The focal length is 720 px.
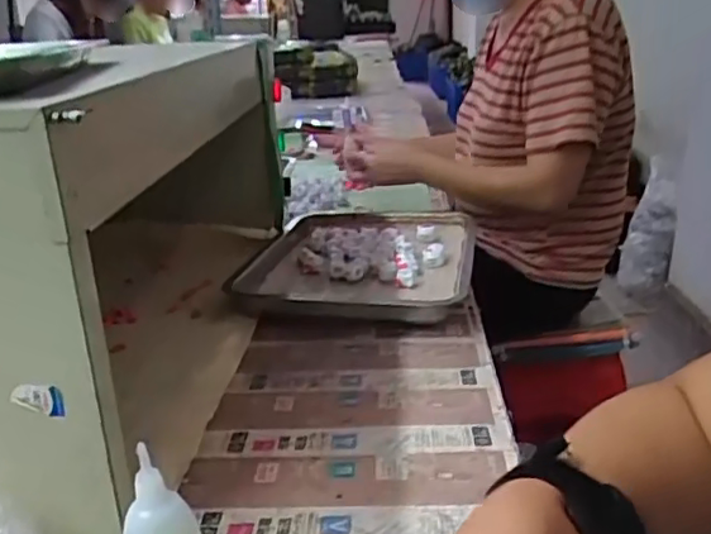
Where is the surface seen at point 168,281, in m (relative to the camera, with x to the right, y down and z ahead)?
(-0.219, 0.017, 0.840)

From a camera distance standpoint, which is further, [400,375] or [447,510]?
[400,375]

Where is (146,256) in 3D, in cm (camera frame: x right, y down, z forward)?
(-23.7, -1.2, 80.9)

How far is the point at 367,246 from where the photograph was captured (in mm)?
827

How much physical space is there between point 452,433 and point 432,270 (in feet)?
0.921

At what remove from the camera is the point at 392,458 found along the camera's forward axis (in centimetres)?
51.7

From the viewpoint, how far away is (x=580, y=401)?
105.6 centimetres

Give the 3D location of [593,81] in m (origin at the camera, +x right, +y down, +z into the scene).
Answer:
(0.251, -0.195, 0.755)

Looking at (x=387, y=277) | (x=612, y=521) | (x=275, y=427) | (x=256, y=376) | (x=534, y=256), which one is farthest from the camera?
(x=534, y=256)

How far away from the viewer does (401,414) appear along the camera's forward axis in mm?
565

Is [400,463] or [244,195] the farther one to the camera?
[244,195]

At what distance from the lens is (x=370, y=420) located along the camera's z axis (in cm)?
55.8

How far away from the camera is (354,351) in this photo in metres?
0.657

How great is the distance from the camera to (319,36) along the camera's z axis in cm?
143.8

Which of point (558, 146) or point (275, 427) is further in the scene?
point (558, 146)

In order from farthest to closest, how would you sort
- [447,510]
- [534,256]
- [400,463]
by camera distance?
1. [534,256]
2. [400,463]
3. [447,510]

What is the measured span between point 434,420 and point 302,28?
3.449 ft

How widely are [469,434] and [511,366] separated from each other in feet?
1.636

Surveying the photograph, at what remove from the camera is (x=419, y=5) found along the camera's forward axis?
1612 mm

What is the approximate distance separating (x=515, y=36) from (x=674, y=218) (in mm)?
1088

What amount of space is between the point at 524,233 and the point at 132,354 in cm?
50.2

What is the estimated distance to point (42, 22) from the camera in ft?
8.278

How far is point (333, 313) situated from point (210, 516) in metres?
0.247
